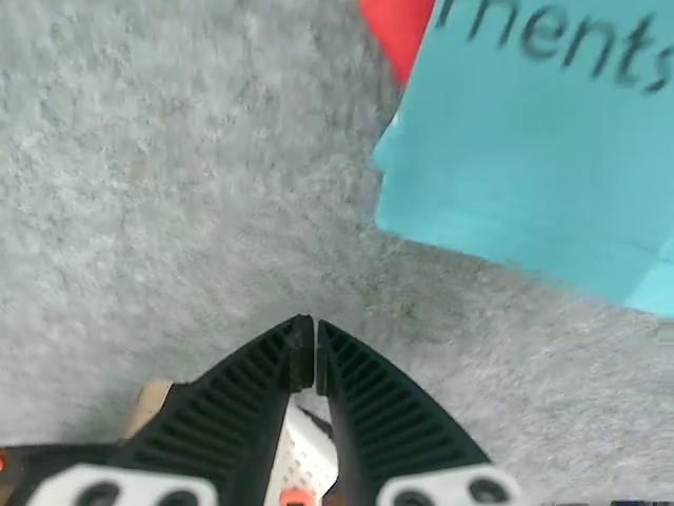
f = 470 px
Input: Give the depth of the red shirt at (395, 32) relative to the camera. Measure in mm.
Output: Around 146mm.
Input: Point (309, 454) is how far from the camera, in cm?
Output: Around 25.2cm.
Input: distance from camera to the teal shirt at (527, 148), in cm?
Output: Around 13.6cm.
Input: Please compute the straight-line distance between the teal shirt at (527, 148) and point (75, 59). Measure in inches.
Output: Around 6.3in.
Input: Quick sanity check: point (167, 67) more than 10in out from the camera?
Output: No.
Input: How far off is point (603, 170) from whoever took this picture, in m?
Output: Around 0.137m.
